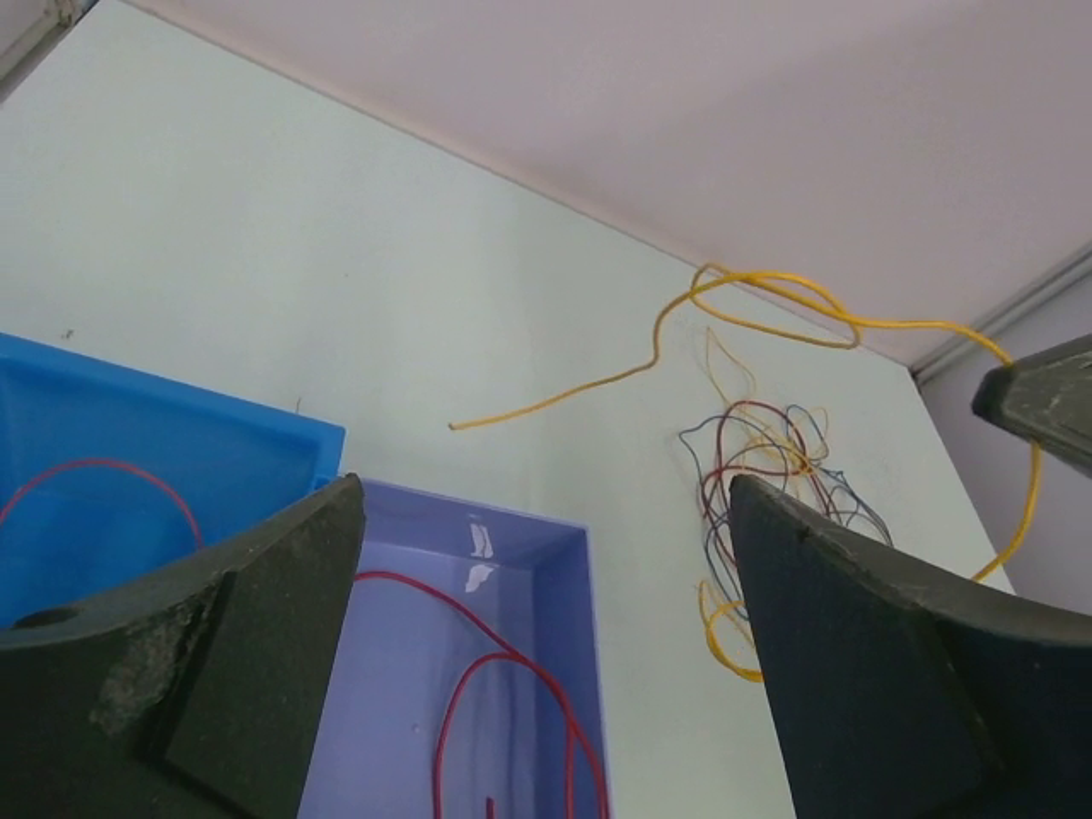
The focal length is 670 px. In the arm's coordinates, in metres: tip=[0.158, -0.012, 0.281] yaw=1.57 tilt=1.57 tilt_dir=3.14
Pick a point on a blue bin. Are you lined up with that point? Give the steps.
Blue bin: at (96, 528)
Spot straight below the gripper: (287, 754)
Offset right in the image ≈ -0.121 m
Offset up in the image ≈ 0.096 m
Image right, in the arm's axes = (cos(yaw), sin(yaw)) = (cos(1.57), sin(1.57)) = (0.001, 1.000)
Image up, in the arm's axes = (-sin(yaw), cos(yaw)) = (-1.000, 0.001)
Move = offset right × image right + offset up × image up = -0.121 × (0.001, 1.000) + 0.096 × (-1.000, 0.001) = (-0.096, -0.121) m
New position = tip + move = (0.158, -0.012) + (-0.096, -0.121) = (0.062, -0.133) m
Length of the move = √((-0.096)² + (-0.121)²) = 0.154 m
Lined up (within 0.02 m)? 0.154 ≥ 0.02, so no
